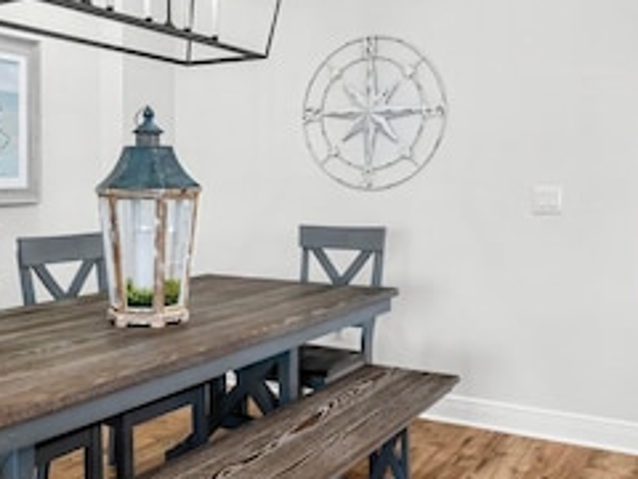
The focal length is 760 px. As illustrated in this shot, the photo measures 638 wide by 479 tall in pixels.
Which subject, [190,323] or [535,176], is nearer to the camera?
[190,323]

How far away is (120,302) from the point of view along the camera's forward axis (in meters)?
2.35

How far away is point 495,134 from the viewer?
3.79m

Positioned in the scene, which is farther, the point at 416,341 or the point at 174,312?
the point at 416,341

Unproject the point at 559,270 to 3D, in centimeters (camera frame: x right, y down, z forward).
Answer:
(109, 13, 370)

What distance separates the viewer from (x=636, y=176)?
3.52 meters

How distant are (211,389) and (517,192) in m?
1.77

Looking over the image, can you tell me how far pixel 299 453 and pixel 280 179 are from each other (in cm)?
238

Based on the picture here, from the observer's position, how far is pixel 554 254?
3.70m

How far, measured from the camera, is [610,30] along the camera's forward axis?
3.52 metres

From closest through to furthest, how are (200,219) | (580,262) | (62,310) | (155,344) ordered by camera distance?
(155,344) → (62,310) → (580,262) → (200,219)

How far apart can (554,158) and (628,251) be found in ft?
1.72

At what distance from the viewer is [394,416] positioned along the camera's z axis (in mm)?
2551

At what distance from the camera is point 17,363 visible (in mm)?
1888

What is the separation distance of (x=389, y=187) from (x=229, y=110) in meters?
1.11

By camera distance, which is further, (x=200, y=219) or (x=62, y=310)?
(x=200, y=219)

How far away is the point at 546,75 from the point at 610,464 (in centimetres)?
173

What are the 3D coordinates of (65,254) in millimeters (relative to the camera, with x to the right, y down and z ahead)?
(-1061, 57, 3081)

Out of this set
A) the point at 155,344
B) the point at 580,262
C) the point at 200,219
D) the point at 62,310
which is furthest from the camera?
the point at 200,219

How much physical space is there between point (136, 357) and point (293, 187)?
8.08 ft

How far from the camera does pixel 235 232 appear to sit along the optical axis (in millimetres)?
4520

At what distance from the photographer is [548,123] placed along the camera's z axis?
368cm

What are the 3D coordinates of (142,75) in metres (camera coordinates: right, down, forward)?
(-1.07, -0.99, 4.44)
